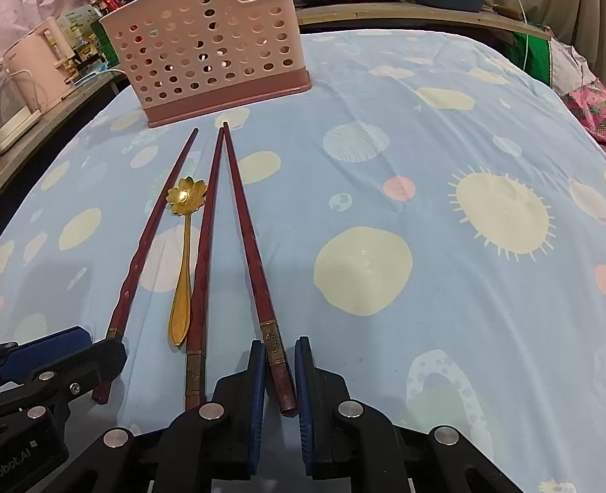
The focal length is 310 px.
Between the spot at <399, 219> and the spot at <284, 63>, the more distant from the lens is the spot at <284, 63>.
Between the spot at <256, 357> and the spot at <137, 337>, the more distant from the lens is the spot at <137, 337>.
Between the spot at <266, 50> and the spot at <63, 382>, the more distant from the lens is the spot at <266, 50>.
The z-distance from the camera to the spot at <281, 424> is 4.0 inches.
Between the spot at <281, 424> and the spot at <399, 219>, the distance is 4.4 inches.
